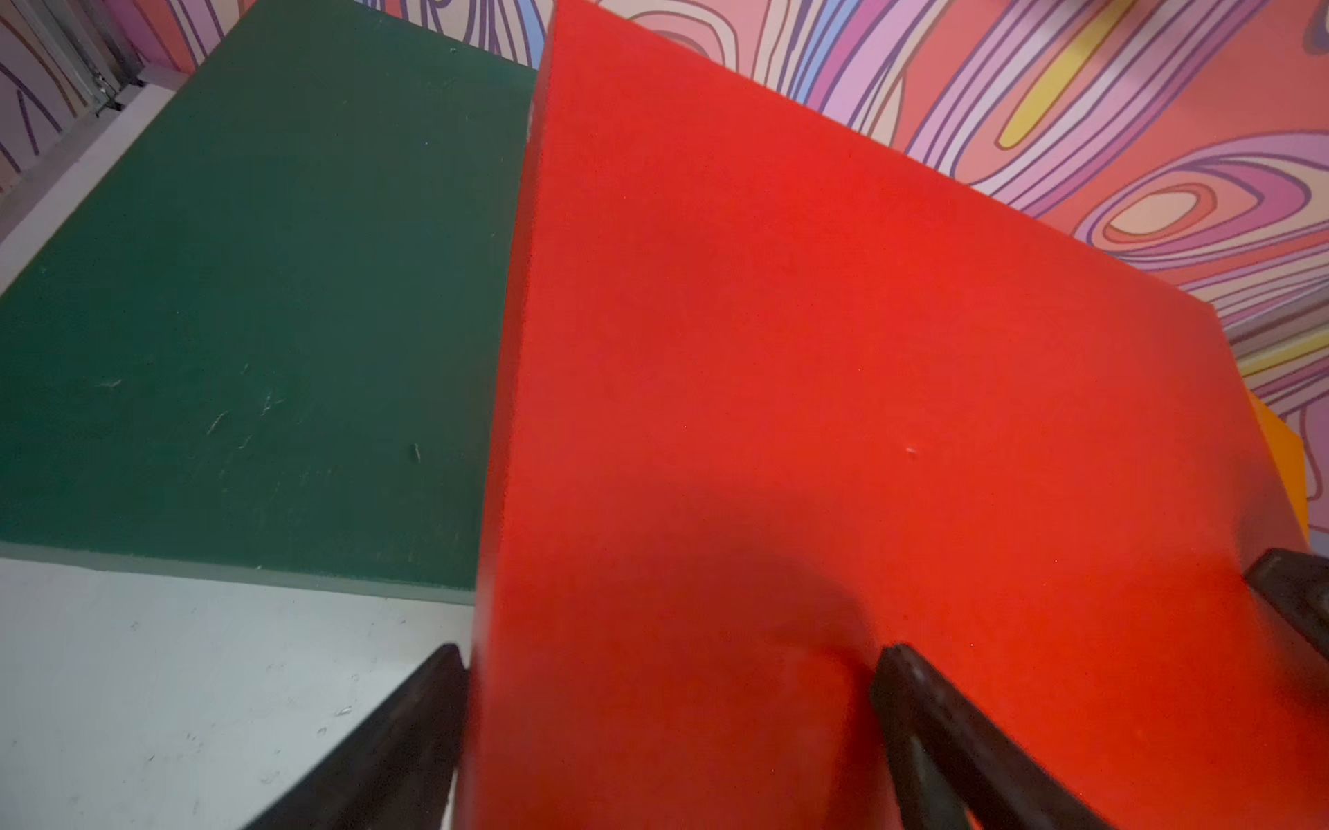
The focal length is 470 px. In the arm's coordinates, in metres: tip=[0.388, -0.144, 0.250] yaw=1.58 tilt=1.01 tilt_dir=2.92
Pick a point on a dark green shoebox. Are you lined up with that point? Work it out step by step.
Dark green shoebox: at (252, 286)
Going straight down, the gripper lands at: (667, 670)
Gap right in the image: about -0.162 m
Gap up in the image: about 0.149 m
Image right, in the arm's axes = (cos(yaw), sin(yaw)) = (cos(1.58), sin(1.58)) = (-0.009, 1.000)
Image up, in the arm's axes = (-sin(yaw), cos(yaw)) = (-1.000, -0.009)
Move = gap right * image right + gap up * image up = -0.162 * (-0.009, 1.000) + 0.149 * (-1.000, -0.009) = (-0.148, -0.163) m
Goal = tip + move = (0.388, -0.144) + (-0.148, -0.163) = (0.240, -0.307) m
Length of the move = sqrt((-0.148)^2 + (-0.163)^2) = 0.220 m
Lined up (within 0.02 m)? 0.220 >= 0.02, so no
